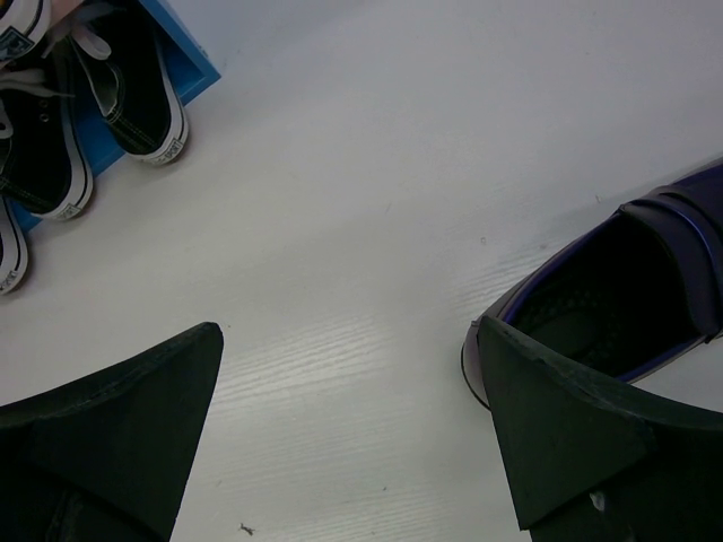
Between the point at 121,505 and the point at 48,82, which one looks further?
the point at 48,82

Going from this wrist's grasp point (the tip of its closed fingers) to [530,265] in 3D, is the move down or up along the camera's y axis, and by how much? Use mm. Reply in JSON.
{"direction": "up", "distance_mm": 26}

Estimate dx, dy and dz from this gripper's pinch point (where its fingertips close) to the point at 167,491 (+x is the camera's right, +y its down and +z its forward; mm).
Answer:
(-43, 34, -40)

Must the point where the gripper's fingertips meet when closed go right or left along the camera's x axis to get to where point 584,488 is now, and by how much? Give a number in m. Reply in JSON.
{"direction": "right", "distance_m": 0.044}

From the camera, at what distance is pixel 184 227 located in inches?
16.44

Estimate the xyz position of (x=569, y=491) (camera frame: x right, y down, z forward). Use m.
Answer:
(0.039, 0.042, 0.084)

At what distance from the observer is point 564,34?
0.375 meters

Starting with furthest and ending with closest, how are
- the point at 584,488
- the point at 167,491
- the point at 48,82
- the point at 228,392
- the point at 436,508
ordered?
the point at 48,82, the point at 228,392, the point at 436,508, the point at 167,491, the point at 584,488

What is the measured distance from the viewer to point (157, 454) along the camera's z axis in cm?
10.4

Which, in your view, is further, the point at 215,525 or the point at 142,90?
the point at 142,90

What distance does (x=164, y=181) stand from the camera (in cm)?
43.5

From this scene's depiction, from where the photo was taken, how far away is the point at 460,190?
366 millimetres

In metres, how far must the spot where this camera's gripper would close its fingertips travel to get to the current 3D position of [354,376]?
0.211

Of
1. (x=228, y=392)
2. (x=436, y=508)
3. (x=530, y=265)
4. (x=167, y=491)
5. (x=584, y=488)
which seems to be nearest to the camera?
(x=584, y=488)

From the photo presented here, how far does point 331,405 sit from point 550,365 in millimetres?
272

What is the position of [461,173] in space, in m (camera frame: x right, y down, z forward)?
(0.081, -0.083, 0.369)

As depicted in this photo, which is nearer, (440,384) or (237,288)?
(440,384)

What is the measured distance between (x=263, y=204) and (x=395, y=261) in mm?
134

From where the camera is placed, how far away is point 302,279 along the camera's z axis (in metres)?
0.380

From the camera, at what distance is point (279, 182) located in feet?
1.331

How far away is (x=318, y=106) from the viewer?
1.358ft

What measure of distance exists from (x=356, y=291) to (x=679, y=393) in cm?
23.9

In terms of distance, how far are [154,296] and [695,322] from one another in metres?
0.408

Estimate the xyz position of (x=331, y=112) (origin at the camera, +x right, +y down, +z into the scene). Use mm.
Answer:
(-30, -149, 409)

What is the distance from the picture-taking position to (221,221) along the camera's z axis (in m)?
0.410

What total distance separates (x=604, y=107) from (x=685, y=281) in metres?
0.187
